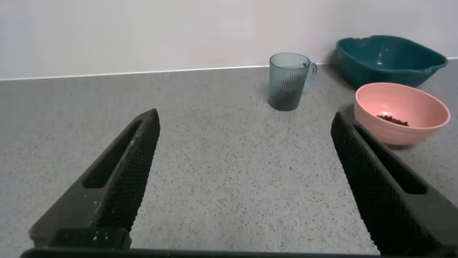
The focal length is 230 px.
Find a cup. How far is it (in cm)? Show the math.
Position in the image: (285, 99)
Edges: (291, 109), (293, 53)
Size in the image = √((293 − 291)² + (109 − 53)²) = 56 px
Actual size ≈ 12.6 cm
Distance = focal length × actual size / size in the image = 230 × 12.6 / 56 = 51.8 cm
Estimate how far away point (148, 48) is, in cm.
66.1
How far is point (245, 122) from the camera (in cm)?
50.4
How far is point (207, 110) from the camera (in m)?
0.546
